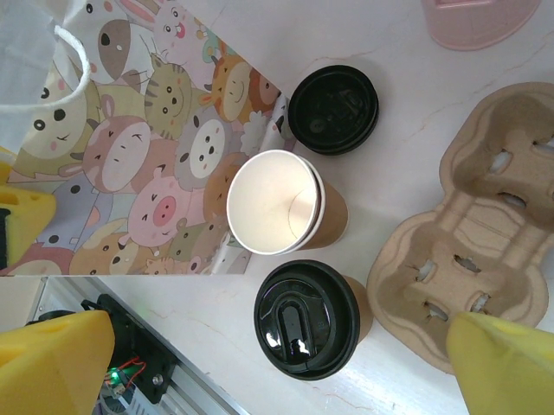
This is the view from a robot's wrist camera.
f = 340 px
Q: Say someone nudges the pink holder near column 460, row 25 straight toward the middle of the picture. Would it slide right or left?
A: left
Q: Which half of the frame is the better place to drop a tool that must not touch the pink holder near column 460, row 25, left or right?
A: left
